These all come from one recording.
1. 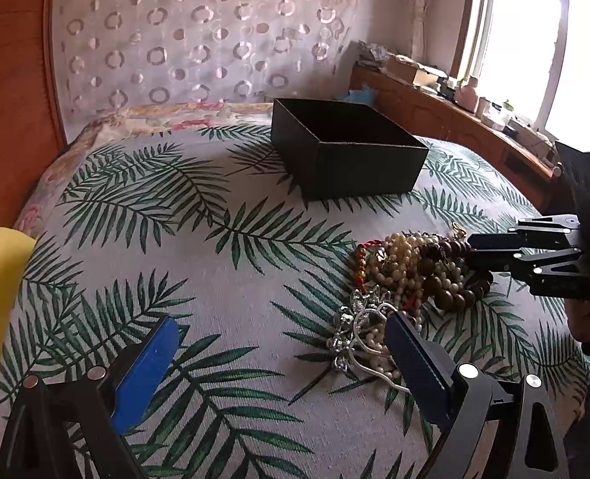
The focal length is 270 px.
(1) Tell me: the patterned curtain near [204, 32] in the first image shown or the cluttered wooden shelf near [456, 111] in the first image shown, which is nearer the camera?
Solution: The cluttered wooden shelf
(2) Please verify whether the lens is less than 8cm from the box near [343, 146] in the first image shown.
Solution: No
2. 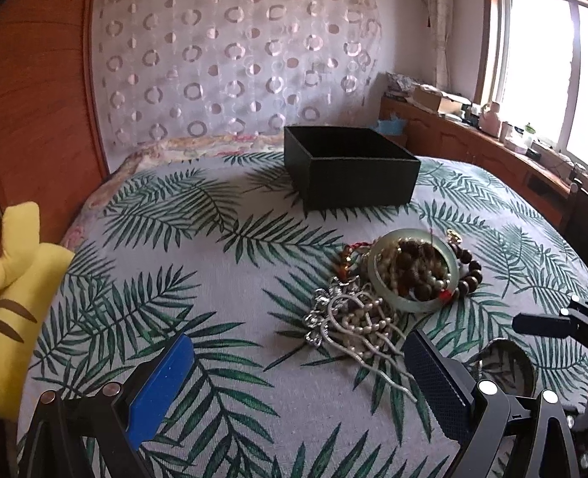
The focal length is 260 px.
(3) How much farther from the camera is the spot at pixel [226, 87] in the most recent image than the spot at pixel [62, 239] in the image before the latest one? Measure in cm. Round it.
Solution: 159cm
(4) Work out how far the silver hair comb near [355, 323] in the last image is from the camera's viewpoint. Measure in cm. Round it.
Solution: Roughly 16cm
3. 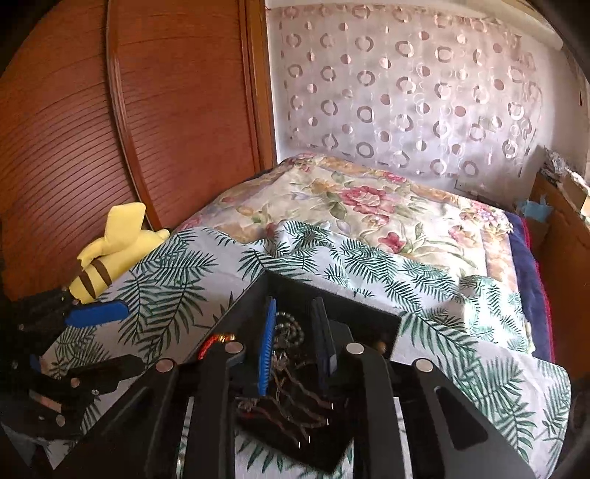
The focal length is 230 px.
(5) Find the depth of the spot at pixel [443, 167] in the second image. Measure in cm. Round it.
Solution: Roughly 41cm
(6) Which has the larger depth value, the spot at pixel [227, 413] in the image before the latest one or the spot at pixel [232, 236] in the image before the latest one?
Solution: The spot at pixel [232, 236] in the image before the latest one
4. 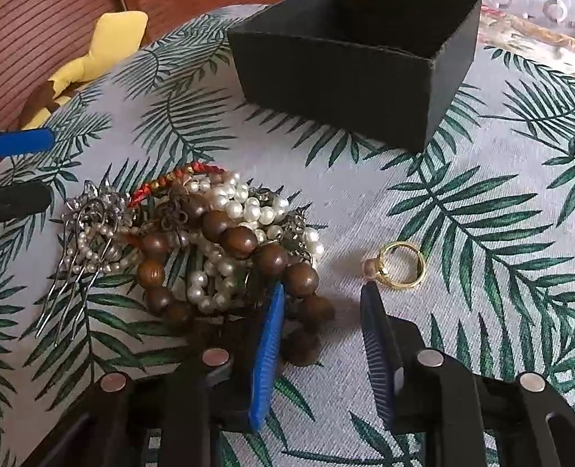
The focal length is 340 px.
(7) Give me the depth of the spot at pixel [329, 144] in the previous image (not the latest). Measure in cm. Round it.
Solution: Roughly 191cm
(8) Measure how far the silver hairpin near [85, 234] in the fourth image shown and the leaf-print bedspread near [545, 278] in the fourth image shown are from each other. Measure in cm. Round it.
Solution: Roughly 23cm
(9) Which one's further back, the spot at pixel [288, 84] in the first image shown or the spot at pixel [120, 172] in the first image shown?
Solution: The spot at pixel [288, 84] in the first image shown
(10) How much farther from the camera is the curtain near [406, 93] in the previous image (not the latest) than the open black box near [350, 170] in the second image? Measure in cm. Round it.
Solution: 104cm
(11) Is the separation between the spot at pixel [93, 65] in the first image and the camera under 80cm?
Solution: No
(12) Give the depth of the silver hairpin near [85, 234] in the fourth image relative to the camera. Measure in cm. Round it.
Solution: Roughly 17cm
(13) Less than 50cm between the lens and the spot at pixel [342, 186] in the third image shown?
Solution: No
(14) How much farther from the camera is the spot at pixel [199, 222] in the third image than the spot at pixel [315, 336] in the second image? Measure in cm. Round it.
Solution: 64cm
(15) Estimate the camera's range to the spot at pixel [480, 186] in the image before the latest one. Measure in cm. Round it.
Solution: Roughly 135cm
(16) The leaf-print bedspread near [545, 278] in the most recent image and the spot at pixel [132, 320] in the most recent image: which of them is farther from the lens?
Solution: The spot at pixel [132, 320] in the most recent image
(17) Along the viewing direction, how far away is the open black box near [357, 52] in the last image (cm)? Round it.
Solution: Roughly 14cm
